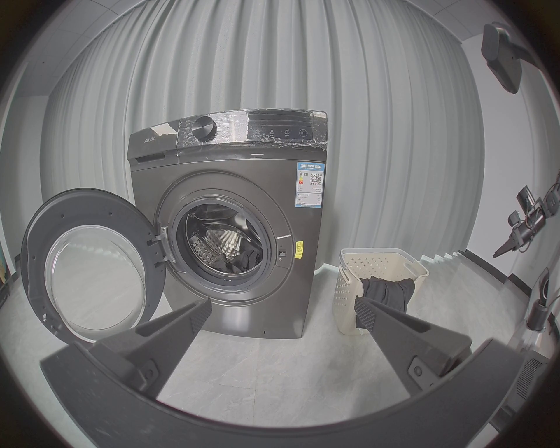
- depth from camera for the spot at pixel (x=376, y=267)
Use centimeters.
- 71.6cm
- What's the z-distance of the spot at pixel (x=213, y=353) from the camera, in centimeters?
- 48.6cm
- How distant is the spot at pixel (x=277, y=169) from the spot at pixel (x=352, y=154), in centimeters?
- 74.5cm
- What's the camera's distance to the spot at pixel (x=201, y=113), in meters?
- 0.728m
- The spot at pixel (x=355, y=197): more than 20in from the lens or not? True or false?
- True
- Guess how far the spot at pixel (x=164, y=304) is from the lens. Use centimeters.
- 67.6cm
